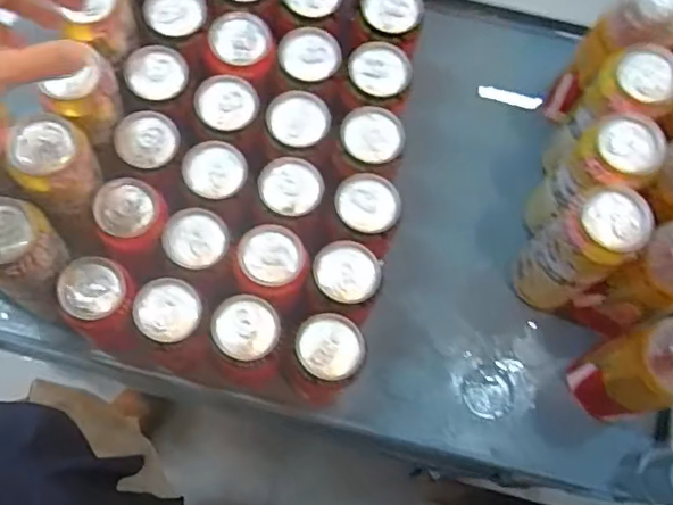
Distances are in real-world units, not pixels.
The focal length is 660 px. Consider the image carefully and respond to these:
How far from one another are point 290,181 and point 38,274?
22.2cm

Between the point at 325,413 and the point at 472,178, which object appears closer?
the point at 325,413

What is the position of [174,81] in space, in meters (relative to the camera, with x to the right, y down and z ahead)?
(-0.147, -0.154, 0.602)

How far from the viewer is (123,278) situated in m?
0.548

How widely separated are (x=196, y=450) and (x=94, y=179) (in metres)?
0.917

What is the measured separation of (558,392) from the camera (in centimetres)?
64.7

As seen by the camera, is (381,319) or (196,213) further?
(381,319)

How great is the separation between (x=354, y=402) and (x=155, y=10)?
41.2cm

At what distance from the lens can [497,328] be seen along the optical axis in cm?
66.7

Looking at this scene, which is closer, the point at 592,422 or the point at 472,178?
the point at 592,422

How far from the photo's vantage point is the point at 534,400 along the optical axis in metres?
0.642

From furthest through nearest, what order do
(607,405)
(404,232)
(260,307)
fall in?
(404,232) → (607,405) → (260,307)

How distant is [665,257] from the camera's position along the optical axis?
544mm

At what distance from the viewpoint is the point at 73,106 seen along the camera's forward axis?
1.751ft

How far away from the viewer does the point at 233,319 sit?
1.759 feet

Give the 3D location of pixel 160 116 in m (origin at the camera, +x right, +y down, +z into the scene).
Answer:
(-0.156, -0.120, 0.587)

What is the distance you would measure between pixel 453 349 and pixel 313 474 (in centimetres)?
75.7

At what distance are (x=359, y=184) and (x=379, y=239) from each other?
0.170ft

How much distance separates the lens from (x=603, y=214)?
529 millimetres

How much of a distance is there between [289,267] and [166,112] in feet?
0.600

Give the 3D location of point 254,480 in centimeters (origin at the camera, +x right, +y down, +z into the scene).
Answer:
(-17.2, 47.7, 134.0)

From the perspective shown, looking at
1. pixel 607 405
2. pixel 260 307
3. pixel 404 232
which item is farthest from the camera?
pixel 404 232

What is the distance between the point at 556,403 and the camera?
64.2 cm
